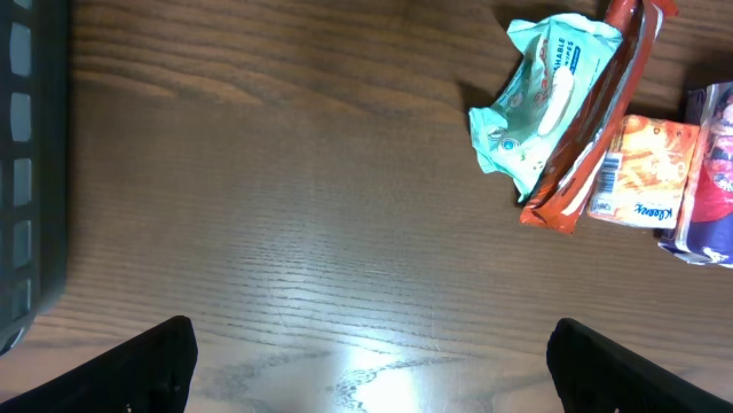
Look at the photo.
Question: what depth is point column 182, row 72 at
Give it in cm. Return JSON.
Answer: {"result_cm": 26.0}

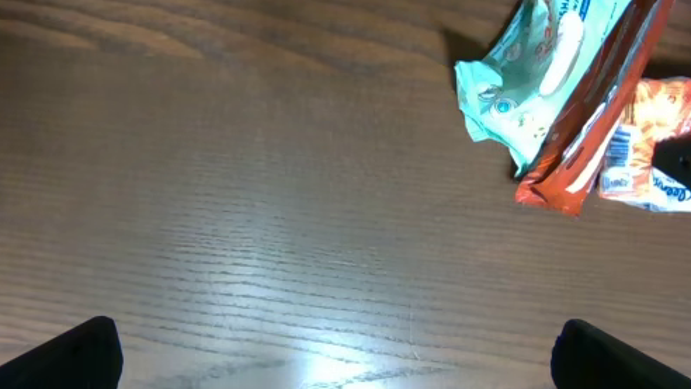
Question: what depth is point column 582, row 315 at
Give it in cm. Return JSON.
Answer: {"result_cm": 30.1}

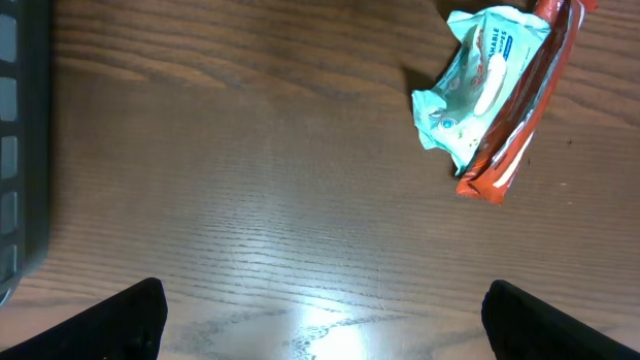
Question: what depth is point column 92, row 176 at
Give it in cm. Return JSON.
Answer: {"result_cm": 27.1}

